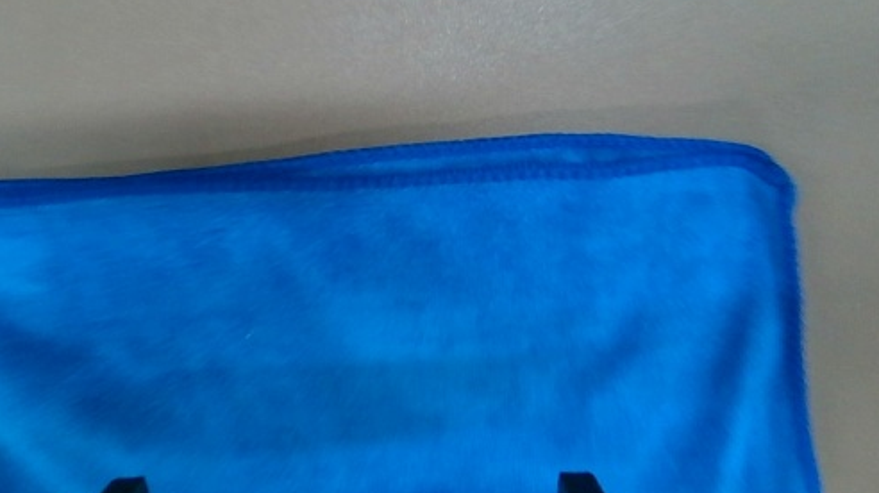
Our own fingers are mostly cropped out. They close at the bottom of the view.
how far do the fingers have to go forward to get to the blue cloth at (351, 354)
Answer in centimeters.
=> 7.7 cm or so.
